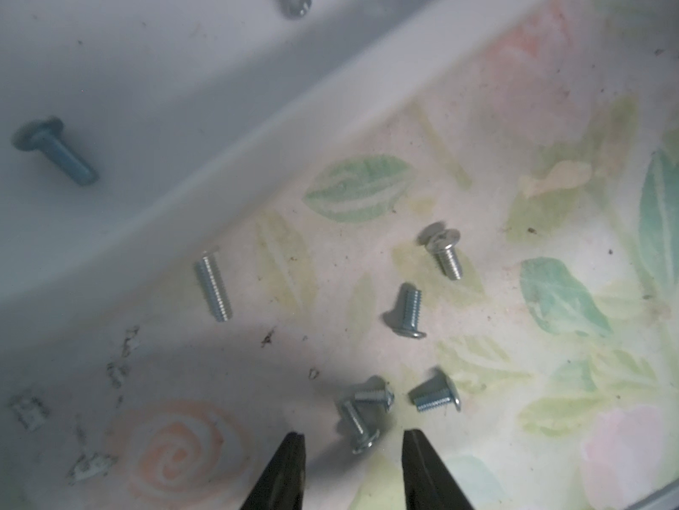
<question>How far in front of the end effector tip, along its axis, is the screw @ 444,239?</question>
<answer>3.2 centimetres forward.</answer>
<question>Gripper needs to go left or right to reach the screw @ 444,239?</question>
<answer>From what I can see, right.</answer>
